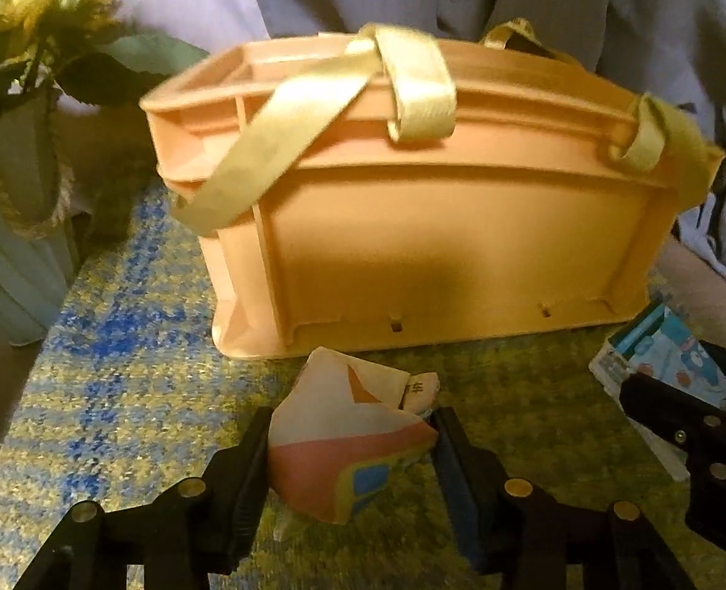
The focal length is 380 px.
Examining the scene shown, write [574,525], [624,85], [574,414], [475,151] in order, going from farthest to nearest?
1. [624,85]
2. [574,414]
3. [475,151]
4. [574,525]

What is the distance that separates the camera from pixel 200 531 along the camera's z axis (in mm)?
60

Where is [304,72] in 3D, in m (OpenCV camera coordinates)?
(-0.018, -0.069, 0.102)

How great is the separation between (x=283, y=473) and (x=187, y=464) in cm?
9.4

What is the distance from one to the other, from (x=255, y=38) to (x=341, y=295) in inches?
11.14

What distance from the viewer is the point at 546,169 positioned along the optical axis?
0.450 ft

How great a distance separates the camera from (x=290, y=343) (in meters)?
0.19

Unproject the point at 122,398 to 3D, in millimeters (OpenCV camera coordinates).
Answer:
(-135, 56, 177)

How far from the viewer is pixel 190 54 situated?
22.6 centimetres

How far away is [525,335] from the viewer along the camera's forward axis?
0.704 ft

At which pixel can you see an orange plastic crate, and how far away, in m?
[421, 221], 0.163 m

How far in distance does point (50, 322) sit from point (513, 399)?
311mm

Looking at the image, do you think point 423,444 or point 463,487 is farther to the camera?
point 423,444

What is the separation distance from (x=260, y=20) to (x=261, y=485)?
15.33 inches

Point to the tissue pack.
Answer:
(662, 351)

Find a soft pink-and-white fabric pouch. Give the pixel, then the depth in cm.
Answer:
(340, 456), 9.1 cm

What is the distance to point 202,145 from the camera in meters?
0.12

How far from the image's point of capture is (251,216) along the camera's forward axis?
0.475 ft

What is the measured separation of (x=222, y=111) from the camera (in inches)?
4.27

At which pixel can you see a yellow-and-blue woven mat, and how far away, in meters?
[111,394], 0.178 meters

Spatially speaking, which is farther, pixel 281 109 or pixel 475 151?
pixel 475 151
